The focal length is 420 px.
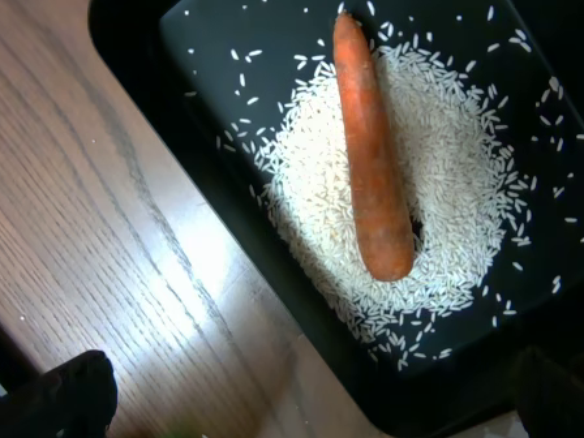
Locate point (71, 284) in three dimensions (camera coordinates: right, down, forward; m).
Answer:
(-0.138, 0.041, 0.269)

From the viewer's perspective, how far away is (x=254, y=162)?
236 millimetres

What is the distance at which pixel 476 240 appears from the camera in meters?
0.23

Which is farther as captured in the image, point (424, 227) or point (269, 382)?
point (269, 382)

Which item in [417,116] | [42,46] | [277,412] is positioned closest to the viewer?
[417,116]

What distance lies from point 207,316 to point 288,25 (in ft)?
0.57

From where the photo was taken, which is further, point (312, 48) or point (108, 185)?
point (108, 185)

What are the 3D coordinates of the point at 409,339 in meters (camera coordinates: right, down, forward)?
(0.070, 0.071, 0.245)

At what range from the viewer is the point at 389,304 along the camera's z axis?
24.2 centimetres

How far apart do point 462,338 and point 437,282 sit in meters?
0.04

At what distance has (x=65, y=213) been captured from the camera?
0.853ft

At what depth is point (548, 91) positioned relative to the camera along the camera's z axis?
21.0 centimetres

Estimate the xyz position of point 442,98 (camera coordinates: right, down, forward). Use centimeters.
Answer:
(7.8, -6.3, 21.6)

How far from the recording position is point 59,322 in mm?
276

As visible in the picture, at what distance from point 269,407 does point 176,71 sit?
210mm

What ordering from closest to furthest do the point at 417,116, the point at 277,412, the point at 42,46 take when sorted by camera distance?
1. the point at 417,116
2. the point at 42,46
3. the point at 277,412

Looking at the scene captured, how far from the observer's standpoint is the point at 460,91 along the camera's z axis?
215 millimetres

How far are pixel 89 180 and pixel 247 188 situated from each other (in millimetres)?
96

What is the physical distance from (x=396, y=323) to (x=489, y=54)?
0.15 meters

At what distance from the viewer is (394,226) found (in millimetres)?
208

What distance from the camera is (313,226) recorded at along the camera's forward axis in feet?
0.78

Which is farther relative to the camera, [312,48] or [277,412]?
[277,412]

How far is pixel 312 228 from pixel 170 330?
11.2 centimetres
